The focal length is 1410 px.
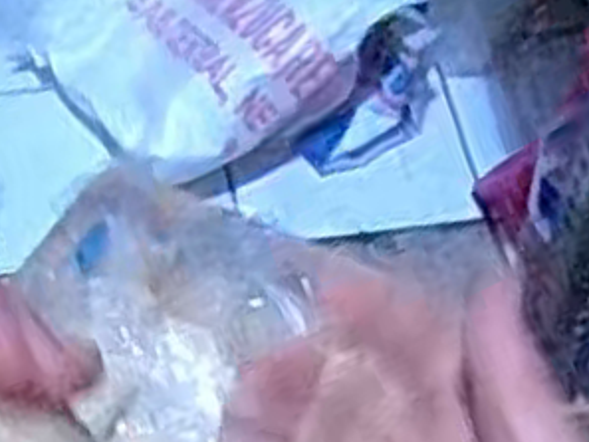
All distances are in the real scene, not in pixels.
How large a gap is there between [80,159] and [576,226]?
432 mm

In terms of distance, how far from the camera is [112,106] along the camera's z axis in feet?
3.771

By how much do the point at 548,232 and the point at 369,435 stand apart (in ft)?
1.814

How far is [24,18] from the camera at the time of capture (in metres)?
1.251

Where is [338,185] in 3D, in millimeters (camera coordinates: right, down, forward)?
(36, -29, 1187)

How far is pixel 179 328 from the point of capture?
0.856 metres

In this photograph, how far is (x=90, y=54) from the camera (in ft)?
3.910

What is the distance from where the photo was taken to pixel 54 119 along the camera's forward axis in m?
1.175

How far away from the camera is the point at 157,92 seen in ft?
3.710

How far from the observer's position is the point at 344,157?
1.185 metres

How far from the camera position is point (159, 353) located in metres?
0.854

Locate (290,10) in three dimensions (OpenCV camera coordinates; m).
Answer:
(-0.004, -0.162, 1.103)

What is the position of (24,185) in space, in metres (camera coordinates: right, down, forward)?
(-0.221, -0.029, 1.146)

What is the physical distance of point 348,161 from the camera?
1.190m
